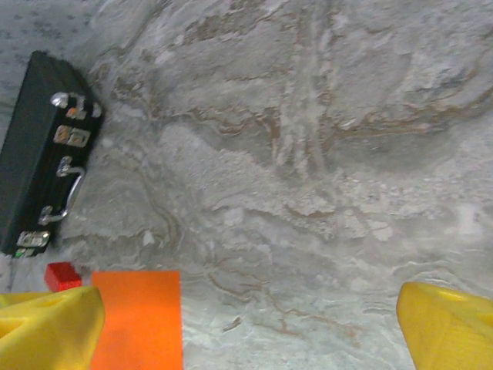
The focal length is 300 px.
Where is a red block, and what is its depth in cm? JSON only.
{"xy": [60, 277], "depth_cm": 43.5}
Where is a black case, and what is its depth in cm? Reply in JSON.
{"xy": [57, 119], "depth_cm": 40.5}
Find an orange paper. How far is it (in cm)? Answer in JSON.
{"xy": [141, 335], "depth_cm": 33.1}
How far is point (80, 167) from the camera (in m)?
0.463
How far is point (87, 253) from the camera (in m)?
0.441
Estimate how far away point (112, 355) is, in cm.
36.2
